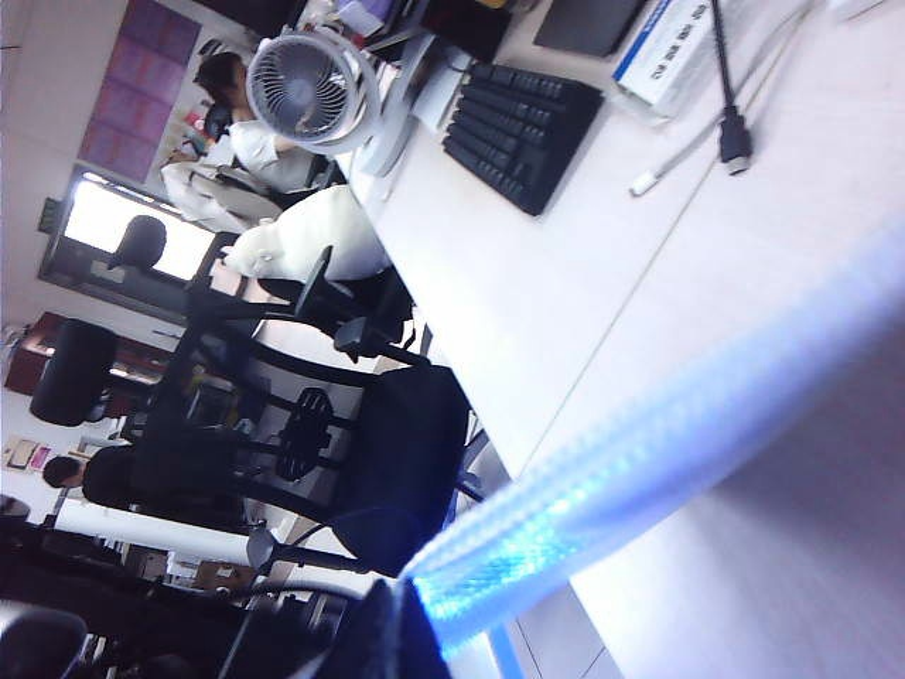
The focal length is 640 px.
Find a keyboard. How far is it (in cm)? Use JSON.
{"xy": [518, 120], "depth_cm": 71.9}
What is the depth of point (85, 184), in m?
5.43
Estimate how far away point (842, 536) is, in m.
0.30
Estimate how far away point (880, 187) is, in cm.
34.6
